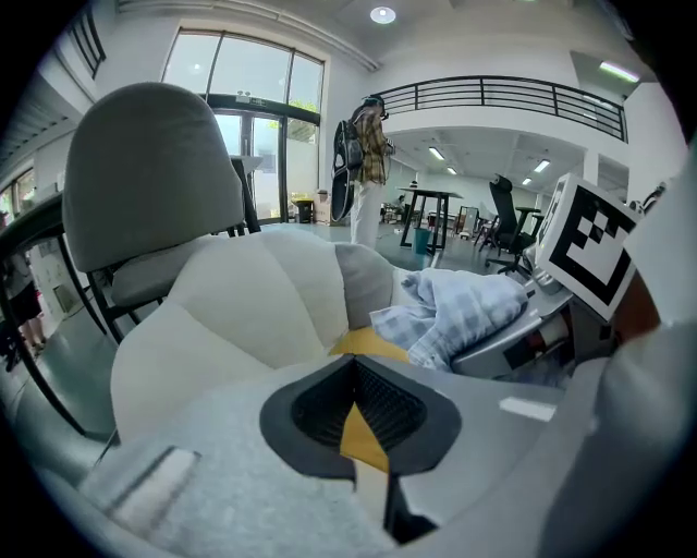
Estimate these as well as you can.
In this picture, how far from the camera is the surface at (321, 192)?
334.7cm
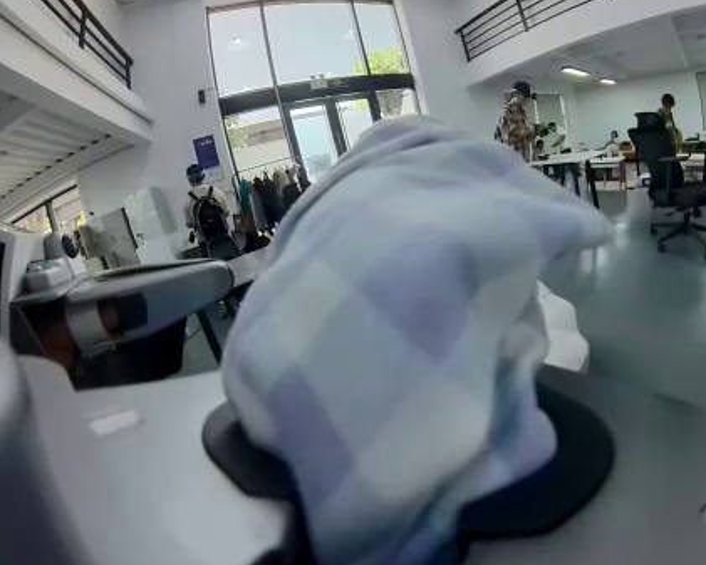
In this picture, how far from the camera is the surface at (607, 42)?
143.1cm
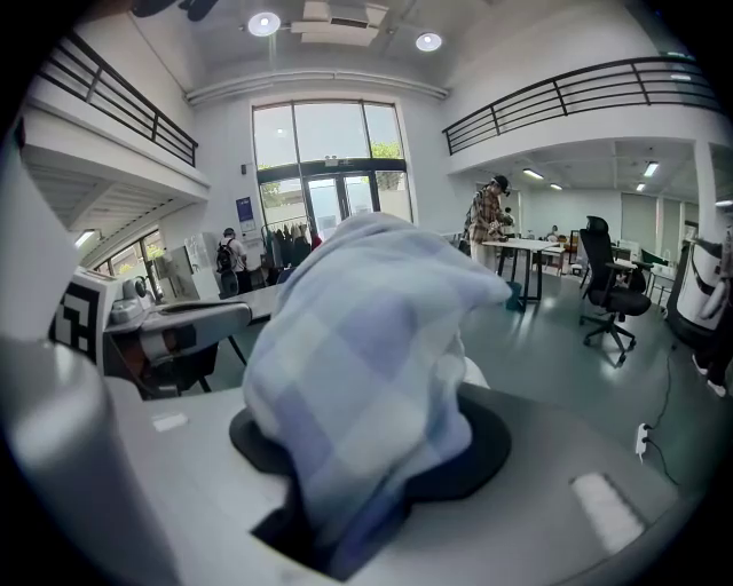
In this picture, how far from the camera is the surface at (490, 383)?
92.3cm
